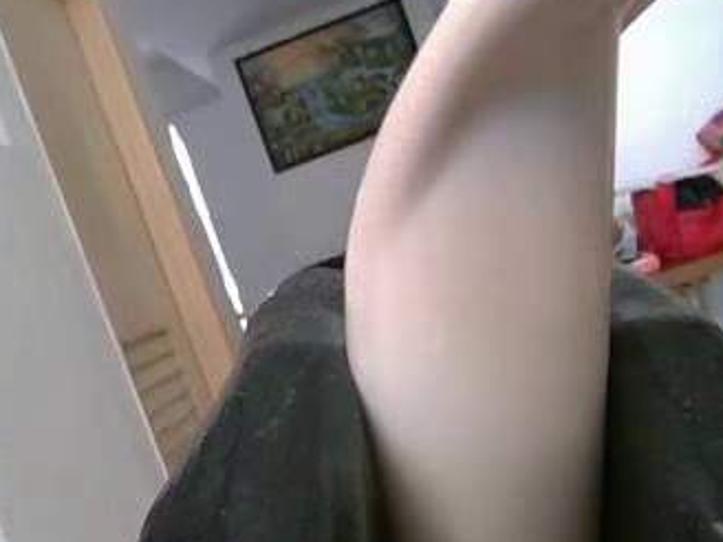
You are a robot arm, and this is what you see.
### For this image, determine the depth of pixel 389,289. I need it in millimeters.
65 mm

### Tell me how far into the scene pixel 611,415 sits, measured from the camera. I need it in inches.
2.7 in

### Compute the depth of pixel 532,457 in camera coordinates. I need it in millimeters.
67 mm

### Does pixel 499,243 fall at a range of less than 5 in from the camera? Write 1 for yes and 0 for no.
1

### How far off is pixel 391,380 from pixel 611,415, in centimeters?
1.8 cm

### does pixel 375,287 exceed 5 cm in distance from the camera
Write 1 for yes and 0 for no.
1

